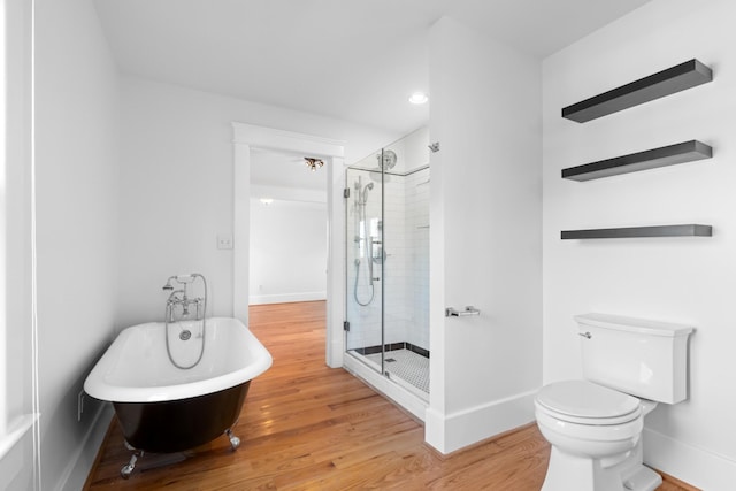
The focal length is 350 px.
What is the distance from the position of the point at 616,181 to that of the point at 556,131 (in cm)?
53

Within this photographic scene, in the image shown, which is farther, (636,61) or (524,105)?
(524,105)

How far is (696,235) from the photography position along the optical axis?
64.3 inches

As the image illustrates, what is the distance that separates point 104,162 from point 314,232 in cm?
606

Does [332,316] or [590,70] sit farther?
[332,316]

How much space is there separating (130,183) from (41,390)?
1825 mm

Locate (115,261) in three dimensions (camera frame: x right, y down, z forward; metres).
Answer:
(-1.83, 0.12, 2.56)

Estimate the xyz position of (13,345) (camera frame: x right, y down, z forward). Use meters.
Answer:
(-1.10, 0.31, 1.09)

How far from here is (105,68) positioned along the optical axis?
225 centimetres

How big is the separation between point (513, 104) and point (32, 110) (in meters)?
2.42

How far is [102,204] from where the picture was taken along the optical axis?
222cm

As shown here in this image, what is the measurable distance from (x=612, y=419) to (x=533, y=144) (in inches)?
66.6

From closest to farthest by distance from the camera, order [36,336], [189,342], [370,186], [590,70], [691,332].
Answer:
[36,336], [691,332], [590,70], [189,342], [370,186]

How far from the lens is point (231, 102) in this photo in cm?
302

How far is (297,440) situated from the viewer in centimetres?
209

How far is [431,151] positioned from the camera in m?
2.10

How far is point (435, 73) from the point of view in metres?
2.07

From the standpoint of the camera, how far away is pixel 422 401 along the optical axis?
235cm

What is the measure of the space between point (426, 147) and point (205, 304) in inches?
88.3

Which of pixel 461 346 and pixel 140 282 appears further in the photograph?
pixel 140 282

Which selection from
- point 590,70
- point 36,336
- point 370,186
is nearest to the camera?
point 36,336

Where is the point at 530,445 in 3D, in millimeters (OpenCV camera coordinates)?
(943, 1160, 2041)

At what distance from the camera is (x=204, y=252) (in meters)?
2.90
